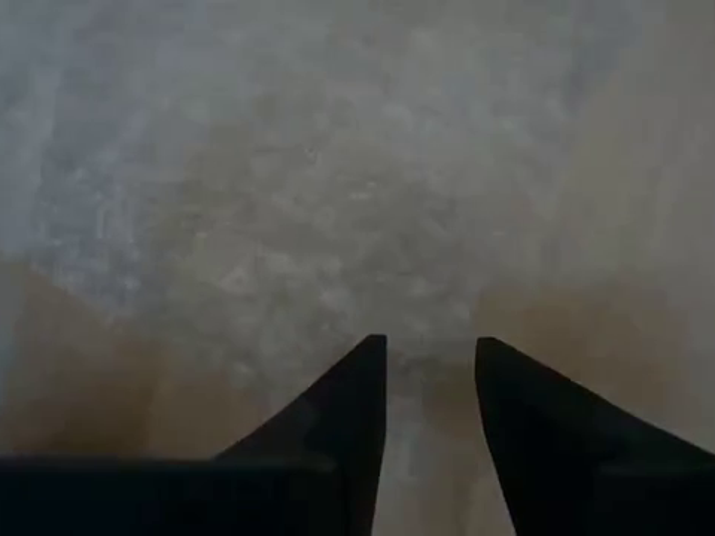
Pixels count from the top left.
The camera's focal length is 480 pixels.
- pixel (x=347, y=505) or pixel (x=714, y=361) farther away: Pixel (x=714, y=361)
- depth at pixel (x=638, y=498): 0.047 metres
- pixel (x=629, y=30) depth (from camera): 0.106 metres
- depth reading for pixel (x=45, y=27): 0.125 metres
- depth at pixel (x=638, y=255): 0.110 metres
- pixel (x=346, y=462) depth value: 0.061 metres
